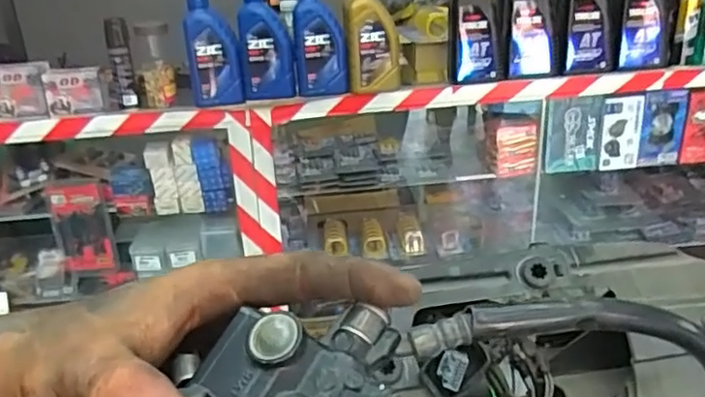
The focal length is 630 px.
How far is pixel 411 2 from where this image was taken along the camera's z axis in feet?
8.449

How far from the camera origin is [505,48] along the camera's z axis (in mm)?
1406

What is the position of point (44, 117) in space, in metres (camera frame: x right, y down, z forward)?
(-0.686, -0.180, 1.367)

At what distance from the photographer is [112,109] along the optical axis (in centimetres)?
141.2

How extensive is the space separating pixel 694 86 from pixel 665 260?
1196 mm

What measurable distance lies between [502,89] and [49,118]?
3.302ft

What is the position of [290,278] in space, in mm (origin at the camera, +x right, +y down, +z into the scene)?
(-25, 31, 242)

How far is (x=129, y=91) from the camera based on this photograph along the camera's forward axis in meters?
1.372

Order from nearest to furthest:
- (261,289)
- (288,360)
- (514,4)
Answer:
1. (288,360)
2. (261,289)
3. (514,4)

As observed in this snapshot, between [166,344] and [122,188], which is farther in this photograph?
[122,188]

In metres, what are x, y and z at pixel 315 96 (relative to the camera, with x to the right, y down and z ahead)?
(-0.085, -0.228, 1.399)

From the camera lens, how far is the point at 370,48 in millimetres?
1379

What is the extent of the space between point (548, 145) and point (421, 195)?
126.4 centimetres

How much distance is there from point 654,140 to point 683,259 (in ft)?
3.894

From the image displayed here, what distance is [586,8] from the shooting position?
1387 millimetres

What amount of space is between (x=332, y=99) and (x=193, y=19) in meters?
0.343

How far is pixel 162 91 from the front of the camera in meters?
1.397

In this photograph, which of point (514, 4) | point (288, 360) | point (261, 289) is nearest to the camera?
point (288, 360)

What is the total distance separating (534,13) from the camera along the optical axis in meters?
1.383

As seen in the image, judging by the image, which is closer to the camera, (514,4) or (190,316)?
(190,316)

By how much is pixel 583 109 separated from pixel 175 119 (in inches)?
36.92

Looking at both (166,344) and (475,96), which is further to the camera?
(475,96)

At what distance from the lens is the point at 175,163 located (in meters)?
1.447
